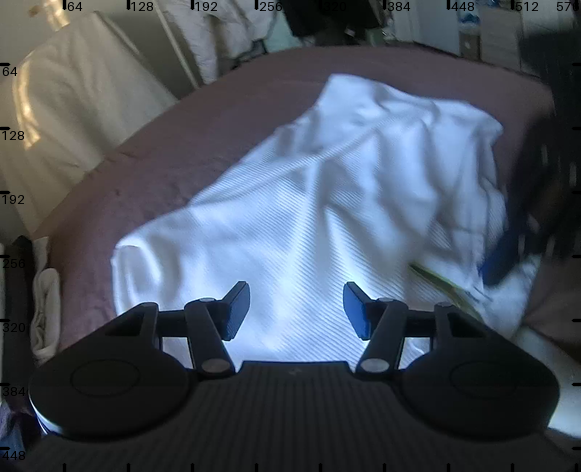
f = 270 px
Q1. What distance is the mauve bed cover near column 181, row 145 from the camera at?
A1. 538 mm.

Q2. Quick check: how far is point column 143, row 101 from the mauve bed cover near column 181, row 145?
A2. 590 mm.

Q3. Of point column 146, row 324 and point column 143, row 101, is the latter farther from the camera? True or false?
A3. True.

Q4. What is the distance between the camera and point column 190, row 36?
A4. 940 mm.

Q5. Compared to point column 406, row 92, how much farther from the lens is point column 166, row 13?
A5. 368 mm.

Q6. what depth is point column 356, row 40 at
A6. 1452 mm.

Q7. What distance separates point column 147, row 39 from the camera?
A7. 852 mm.

